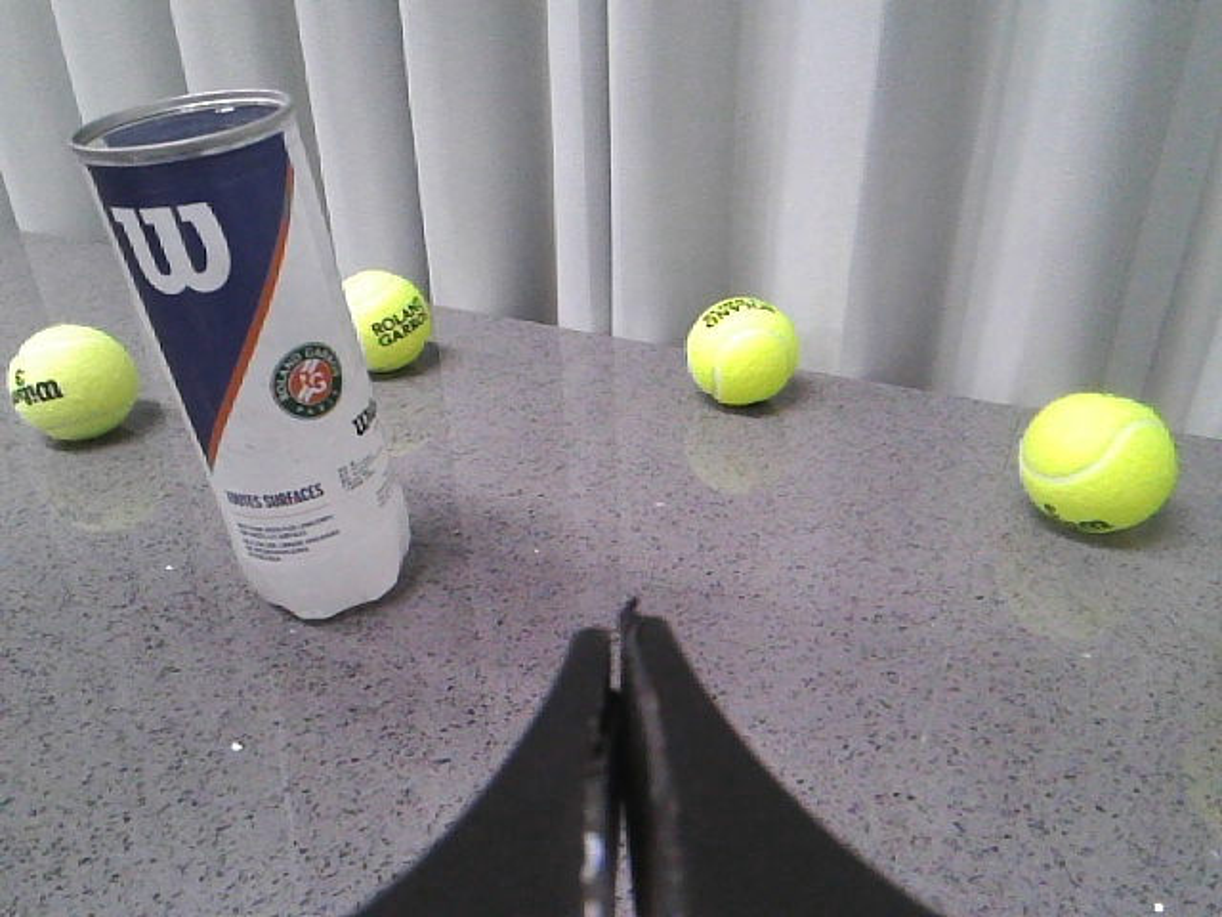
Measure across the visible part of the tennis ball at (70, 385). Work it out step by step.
Actual span ≈ 6.4 cm
Opposite edges: (44, 430), (103, 332)
Span in the image = √((103 − 44)² + (430 − 332)²) = 114 px
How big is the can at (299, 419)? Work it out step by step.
Actual span ≈ 21.3 cm
Opposite edges: (172, 100), (372, 600)
Span in the image = √((372 − 172)² + (600 − 100)²) = 539 px
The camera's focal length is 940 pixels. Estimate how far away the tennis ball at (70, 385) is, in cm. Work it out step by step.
Distance = focal length × actual span / span in the image = 940 × 6.4 / 114 = 52.8 cm
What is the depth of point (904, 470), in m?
0.525
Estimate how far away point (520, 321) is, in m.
0.732
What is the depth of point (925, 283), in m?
0.616
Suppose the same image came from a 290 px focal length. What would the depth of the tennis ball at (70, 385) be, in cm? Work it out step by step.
Distance = focal length × actual span / span in the image = 290 × 6.4 / 114 = 16.3 cm
